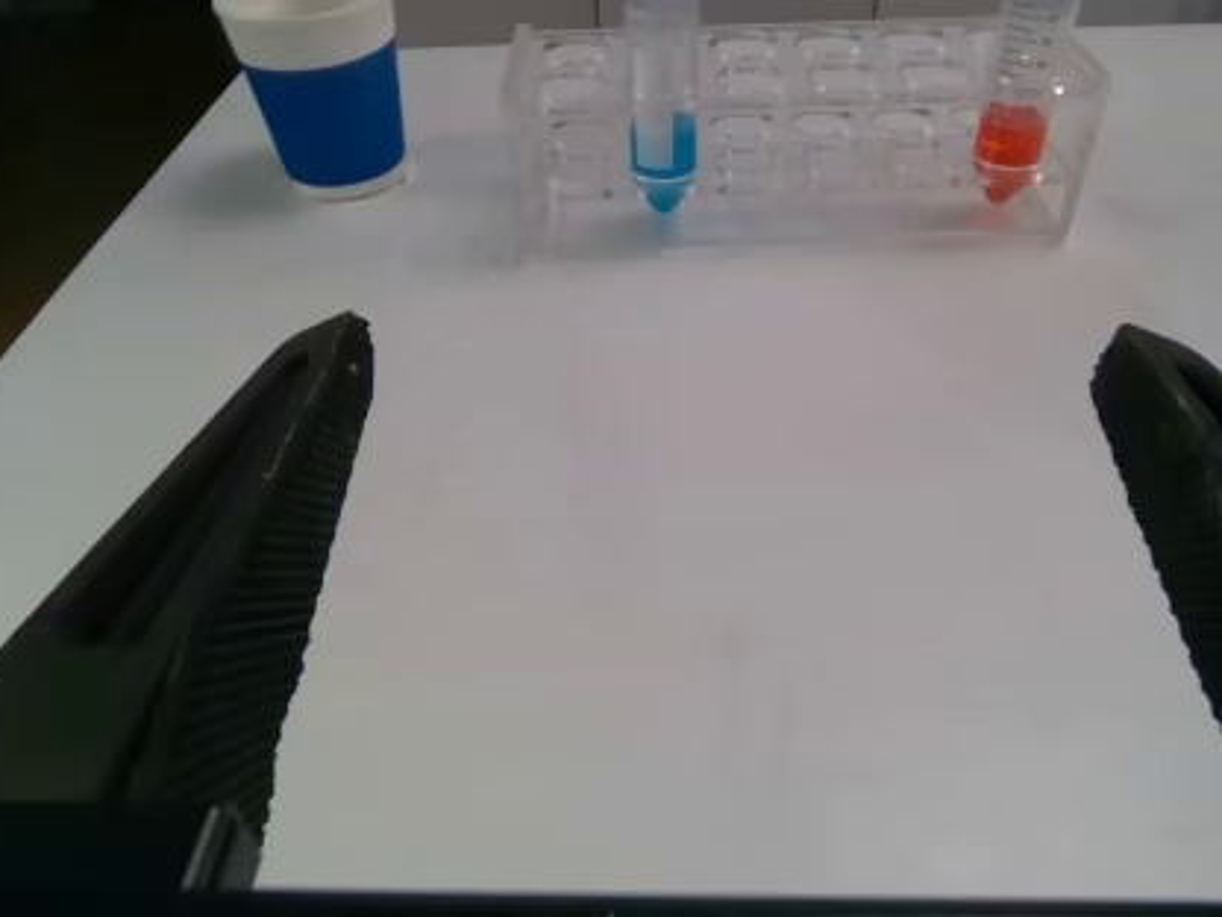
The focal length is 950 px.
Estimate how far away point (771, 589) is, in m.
0.278
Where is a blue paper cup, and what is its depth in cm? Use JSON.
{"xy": [304, 69], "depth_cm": 41.0}
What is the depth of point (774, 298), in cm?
38.7
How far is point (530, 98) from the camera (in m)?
0.391
